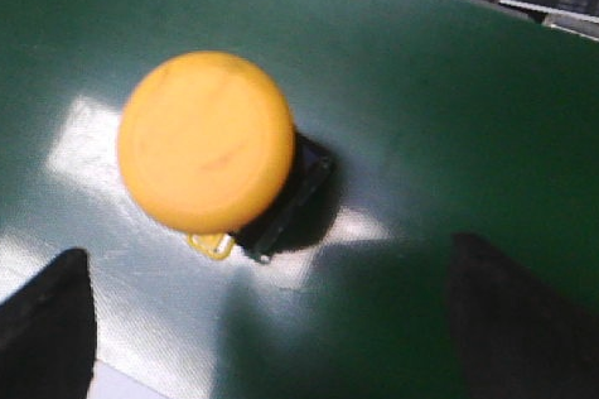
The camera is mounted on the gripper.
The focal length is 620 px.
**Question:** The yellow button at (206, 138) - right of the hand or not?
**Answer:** No.

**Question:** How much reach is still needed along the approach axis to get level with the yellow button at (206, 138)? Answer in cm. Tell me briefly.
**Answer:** The approach-axis offset between the TCP and the yellow button at (206, 138) is 2.0 centimetres.

